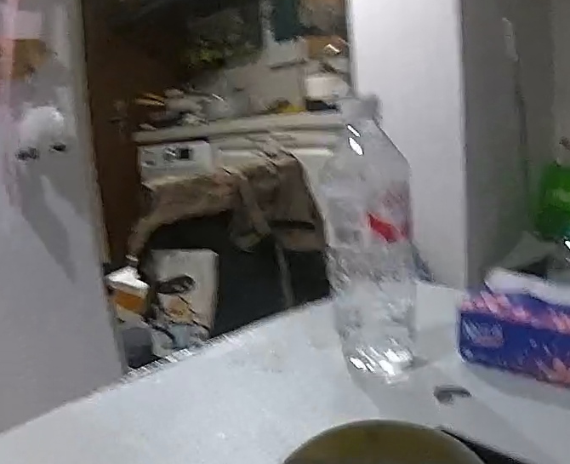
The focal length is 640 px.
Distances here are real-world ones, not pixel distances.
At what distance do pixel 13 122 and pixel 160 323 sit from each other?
510mm

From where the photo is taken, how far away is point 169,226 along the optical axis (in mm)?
1271

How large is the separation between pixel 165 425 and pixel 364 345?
0.17 meters

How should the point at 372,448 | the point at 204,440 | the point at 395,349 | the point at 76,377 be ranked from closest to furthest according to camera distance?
1. the point at 372,448
2. the point at 204,440
3. the point at 395,349
4. the point at 76,377

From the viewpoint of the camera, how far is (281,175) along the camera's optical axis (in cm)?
141.8

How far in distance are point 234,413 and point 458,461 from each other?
370 mm

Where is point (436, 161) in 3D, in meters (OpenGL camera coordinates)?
(0.435, 0.220, -1.849)

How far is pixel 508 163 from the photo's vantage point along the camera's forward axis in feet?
6.17

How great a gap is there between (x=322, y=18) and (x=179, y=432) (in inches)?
79.89

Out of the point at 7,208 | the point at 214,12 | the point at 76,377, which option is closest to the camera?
the point at 7,208

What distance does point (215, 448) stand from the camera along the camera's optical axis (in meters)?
0.42

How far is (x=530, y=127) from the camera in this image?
1928mm

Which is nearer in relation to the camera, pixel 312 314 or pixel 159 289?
pixel 312 314

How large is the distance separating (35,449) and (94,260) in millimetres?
777

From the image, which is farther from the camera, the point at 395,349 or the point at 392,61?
the point at 392,61

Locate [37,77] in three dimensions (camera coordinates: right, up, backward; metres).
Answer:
(-0.448, 0.304, -1.082)

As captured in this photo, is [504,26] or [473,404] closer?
[473,404]

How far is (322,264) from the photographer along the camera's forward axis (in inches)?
57.51

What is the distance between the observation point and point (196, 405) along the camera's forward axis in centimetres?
49.2

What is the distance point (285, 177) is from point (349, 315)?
92.7 cm

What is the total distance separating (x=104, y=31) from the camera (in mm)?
3213

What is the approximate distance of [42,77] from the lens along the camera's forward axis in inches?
42.88

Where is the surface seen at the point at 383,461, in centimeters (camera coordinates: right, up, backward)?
(2.0, -4.6, -12.1)
